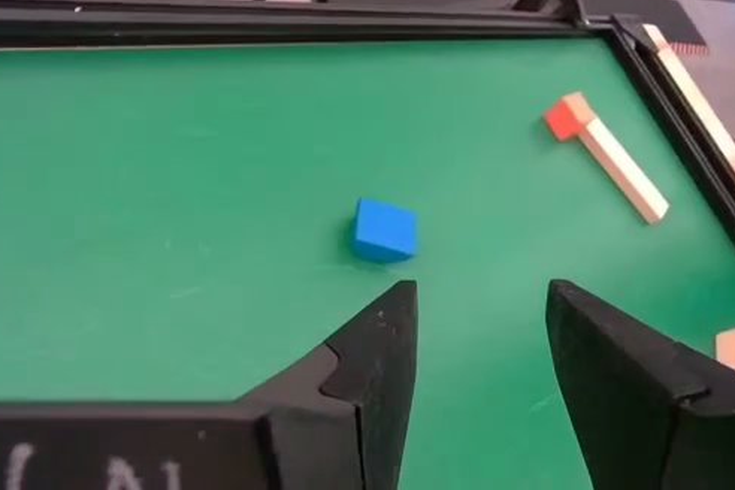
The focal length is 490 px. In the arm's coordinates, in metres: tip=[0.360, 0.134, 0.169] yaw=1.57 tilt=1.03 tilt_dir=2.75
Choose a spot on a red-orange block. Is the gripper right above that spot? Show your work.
Red-orange block: at (571, 115)
Where the gripper would land: (272, 424)
Error right in the image ≈ 0.208 m
Error up in the image ≈ 0.277 m
Image right, in the arm's axes = (cos(yaw), sin(yaw)) = (cos(1.57), sin(1.57)) = (0.001, 1.000)
Image up, in the arm's axes = (-sin(yaw), cos(yaw)) = (-1.000, 0.001)
Move = error right × image right + error up × image up = 0.208 × (0.001, 1.000) + 0.277 × (-1.000, 0.001) = (-0.277, 0.208) m
New position = tip + move = (0.360, 0.134) + (-0.277, 0.208) = (0.083, 0.342) m
Length of the move = √((-0.277)² + 0.208²) = 0.346 m
Lined up (within 0.02 m)? 0.346 ≥ 0.02, so no
